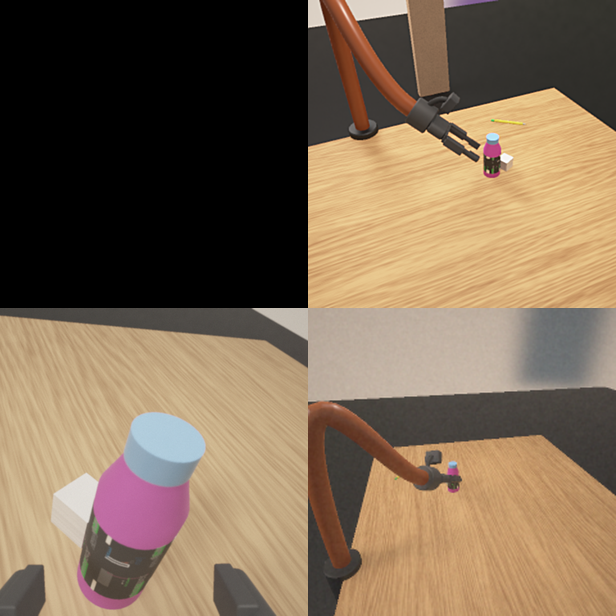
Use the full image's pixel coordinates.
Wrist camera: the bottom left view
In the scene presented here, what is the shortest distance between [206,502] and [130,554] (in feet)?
0.47

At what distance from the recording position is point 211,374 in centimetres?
48.0

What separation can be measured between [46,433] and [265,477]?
0.736 ft

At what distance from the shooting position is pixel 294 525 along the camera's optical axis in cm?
27.2

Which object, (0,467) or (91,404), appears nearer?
(0,467)

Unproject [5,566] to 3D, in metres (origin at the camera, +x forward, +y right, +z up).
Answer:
(0.170, -0.089, -0.063)

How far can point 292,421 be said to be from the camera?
43.2 cm

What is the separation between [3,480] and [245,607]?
0.19 meters

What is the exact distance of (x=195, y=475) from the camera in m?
0.28

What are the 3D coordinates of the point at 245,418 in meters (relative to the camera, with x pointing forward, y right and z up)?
(0.400, 0.122, 0.059)

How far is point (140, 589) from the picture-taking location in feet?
0.54

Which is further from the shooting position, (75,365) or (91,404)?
(75,365)

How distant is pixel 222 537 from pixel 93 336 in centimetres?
37.3

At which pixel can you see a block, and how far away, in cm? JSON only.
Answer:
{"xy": [74, 507], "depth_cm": 17.9}

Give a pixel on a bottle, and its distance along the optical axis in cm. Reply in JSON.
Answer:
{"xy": [139, 509], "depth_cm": 11.6}

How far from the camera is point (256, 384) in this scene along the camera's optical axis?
500 millimetres

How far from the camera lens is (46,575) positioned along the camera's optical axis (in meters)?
0.17

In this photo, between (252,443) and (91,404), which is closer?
(91,404)

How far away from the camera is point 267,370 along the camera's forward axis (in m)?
0.57
